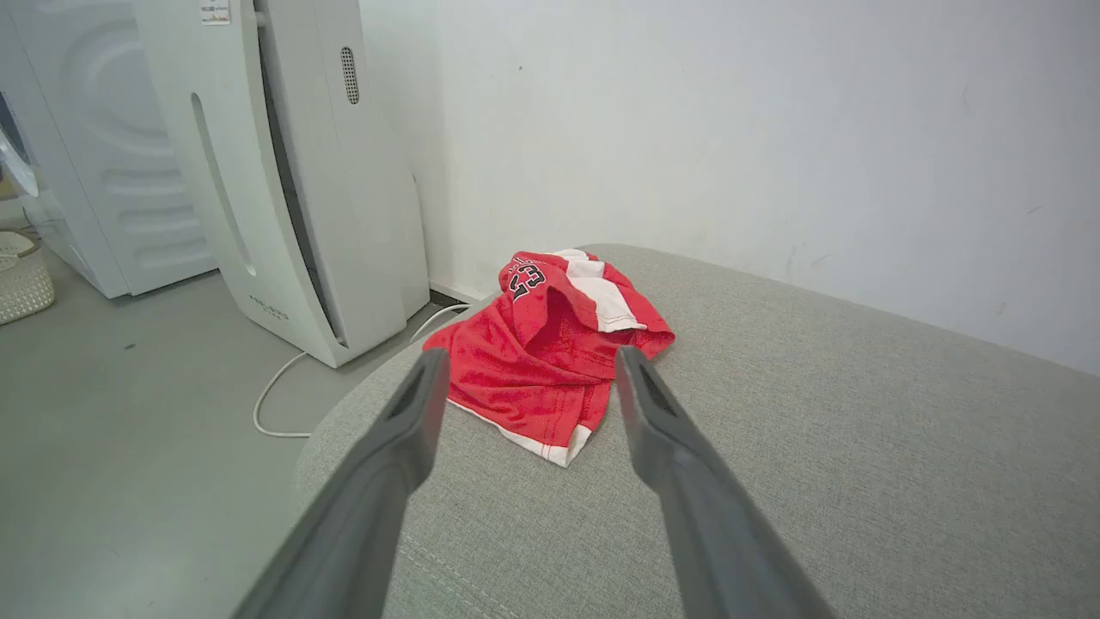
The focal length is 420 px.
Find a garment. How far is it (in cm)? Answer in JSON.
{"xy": [533, 346], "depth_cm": 33.6}
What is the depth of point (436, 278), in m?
1.188
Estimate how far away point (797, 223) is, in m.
0.633
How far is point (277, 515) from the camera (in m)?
0.660
